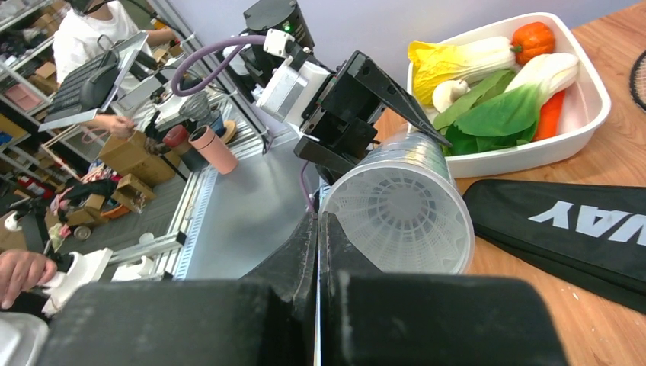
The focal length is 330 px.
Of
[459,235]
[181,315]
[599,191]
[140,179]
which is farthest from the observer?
[140,179]

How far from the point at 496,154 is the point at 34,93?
437.8 cm

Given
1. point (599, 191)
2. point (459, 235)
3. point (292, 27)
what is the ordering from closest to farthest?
1. point (459, 235)
2. point (292, 27)
3. point (599, 191)

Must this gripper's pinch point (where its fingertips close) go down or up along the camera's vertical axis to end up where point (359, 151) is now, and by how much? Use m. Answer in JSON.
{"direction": "up", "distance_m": 0.052}

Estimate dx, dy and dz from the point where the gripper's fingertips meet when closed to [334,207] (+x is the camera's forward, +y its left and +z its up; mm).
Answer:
(21, -13, 4)

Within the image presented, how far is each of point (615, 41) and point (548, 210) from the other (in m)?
0.399

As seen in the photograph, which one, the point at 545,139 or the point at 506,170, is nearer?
the point at 545,139

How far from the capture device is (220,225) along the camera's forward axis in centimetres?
79.2

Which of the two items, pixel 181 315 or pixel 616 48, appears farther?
pixel 616 48

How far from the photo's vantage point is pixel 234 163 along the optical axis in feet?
3.036

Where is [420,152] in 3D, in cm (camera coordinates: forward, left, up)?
(20.1, -6.2, 1.8)

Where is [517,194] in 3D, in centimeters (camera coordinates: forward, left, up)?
(47.8, -29.2, -1.9)

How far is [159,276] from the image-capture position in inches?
30.49

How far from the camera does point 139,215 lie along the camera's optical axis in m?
2.819

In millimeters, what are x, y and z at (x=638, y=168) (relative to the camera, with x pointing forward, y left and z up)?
(441, -433, 18)

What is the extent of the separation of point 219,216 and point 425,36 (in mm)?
649

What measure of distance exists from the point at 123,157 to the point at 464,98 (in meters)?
2.942

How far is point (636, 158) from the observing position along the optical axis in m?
0.448

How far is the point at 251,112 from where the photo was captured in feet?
2.869

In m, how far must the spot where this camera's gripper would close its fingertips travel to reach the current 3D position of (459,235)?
0.076

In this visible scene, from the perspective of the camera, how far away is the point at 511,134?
18.37 inches

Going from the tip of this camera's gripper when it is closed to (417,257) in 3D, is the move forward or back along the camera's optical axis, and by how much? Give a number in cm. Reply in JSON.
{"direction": "forward", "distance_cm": 2.7}

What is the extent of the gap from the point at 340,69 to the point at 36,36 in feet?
14.623

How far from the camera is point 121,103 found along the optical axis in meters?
0.756

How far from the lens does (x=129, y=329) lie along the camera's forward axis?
31 millimetres

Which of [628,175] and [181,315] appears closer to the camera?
[181,315]

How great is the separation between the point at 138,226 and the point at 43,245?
1.966m
